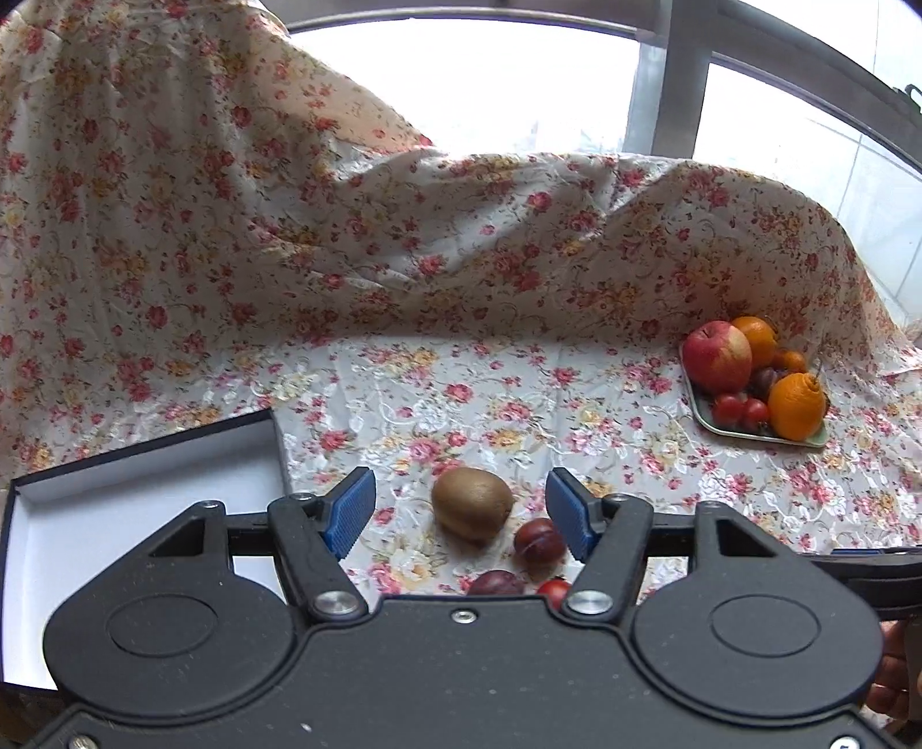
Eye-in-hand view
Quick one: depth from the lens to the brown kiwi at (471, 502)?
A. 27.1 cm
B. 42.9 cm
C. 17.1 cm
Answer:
A.
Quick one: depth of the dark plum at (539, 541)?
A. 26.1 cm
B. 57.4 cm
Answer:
A.
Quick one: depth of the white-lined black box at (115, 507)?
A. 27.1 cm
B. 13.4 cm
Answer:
A.
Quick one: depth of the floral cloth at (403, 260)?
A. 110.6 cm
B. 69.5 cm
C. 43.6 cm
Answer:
C.
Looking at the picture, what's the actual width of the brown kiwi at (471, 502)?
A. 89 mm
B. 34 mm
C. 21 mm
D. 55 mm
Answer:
D.
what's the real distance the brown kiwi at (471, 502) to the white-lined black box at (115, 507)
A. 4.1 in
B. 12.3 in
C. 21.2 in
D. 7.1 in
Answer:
B.
